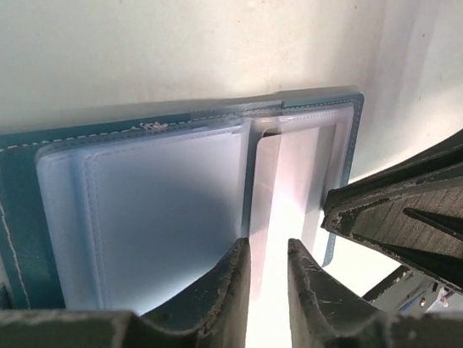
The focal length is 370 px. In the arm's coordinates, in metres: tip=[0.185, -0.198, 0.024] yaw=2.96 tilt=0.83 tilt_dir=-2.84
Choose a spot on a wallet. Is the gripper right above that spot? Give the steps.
Wallet: at (123, 200)
Where the gripper would land: (245, 231)
Error right in the picture ≈ -0.048 m
Error up in the picture ≈ 0.037 m
Picture right, in the arm's axes = (cos(yaw), sin(yaw)) = (cos(2.96), sin(2.96)) = (-0.984, 0.181)
Picture up, in the arm's axes = (-sin(yaw), cos(yaw)) = (-0.181, -0.984)
Move = error right × picture right + error up × picture up = -0.048 × (-0.984, 0.181) + 0.037 × (-0.181, -0.984) = (0.041, -0.045) m
Goal = tip + move = (0.185, -0.198) + (0.041, -0.045) = (0.226, -0.243) m
Distance to move = √(0.041² + (-0.045)²) = 0.061 m
Lined up (within 0.02 m)? 0.061 ≥ 0.02, so no
